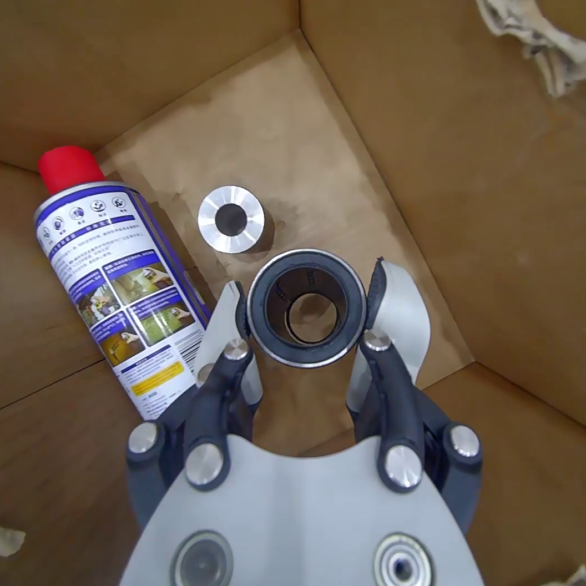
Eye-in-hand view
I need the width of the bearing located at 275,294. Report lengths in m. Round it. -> approx. 0.05 m
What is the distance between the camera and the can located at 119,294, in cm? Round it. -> approx. 14 cm
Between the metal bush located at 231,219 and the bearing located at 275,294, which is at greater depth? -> the metal bush
